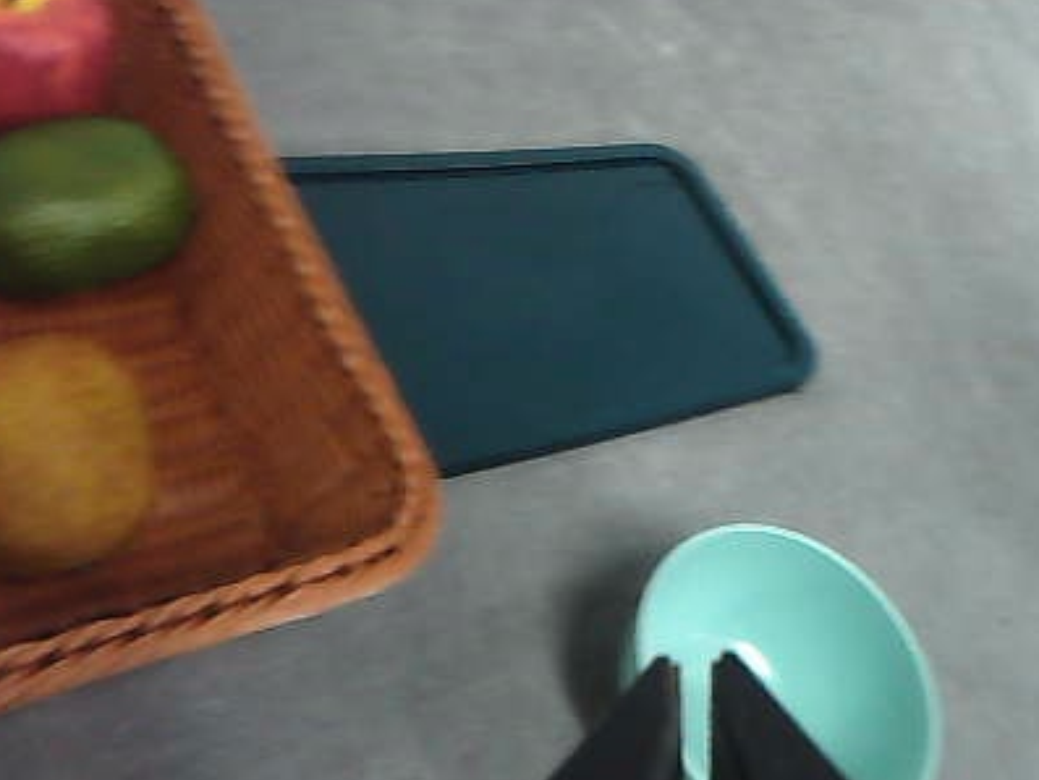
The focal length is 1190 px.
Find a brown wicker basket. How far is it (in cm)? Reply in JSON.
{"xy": [297, 501], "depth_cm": 39.7}
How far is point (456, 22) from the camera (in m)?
0.64
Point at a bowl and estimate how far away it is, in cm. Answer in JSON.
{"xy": [762, 592], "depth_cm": 46.5}
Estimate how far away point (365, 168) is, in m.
0.54
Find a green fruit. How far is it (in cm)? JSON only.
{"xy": [64, 205], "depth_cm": 38.5}
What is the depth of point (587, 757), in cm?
10.0
